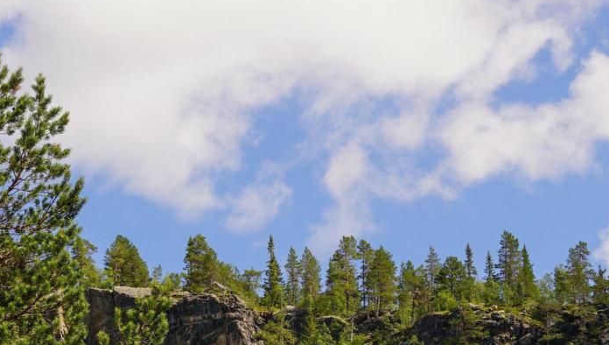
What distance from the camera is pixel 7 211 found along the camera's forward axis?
18.3 metres

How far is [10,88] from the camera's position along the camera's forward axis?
18.5m

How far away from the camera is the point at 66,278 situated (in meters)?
17.9

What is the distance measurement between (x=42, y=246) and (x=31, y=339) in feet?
5.66

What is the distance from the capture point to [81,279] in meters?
18.4

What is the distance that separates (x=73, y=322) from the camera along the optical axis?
1752 centimetres

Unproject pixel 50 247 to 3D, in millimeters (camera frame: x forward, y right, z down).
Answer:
(18080, -4430, 1318)

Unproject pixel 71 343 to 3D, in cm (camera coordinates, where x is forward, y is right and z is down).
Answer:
(1765, -398, 294)

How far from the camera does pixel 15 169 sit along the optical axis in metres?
18.3

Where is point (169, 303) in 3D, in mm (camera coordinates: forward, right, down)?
(17930, -2353, 2305)

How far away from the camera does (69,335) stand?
17577 millimetres

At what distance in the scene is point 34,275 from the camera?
17.6 meters

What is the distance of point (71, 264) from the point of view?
59.7 feet
